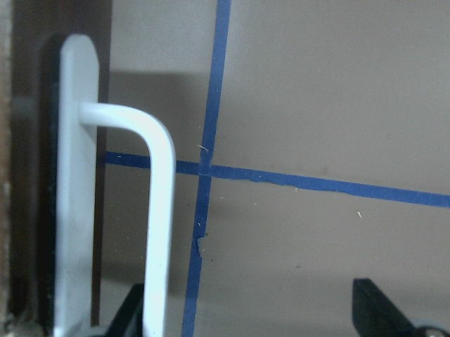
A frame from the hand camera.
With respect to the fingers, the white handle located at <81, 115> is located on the left.
